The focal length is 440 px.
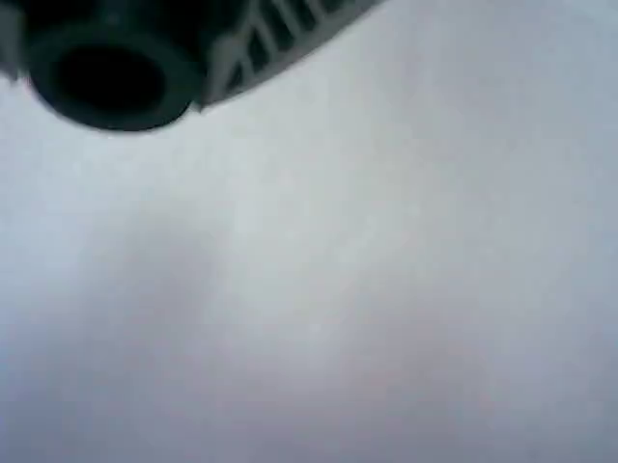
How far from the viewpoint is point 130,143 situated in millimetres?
168

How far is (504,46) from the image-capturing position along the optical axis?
0.145 meters

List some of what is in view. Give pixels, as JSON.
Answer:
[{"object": "black sleeve", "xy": [106, 77]}]

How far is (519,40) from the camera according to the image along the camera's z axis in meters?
0.144

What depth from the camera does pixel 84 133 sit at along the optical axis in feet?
0.549

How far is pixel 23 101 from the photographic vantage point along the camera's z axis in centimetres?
16.3

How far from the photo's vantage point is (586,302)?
190 millimetres
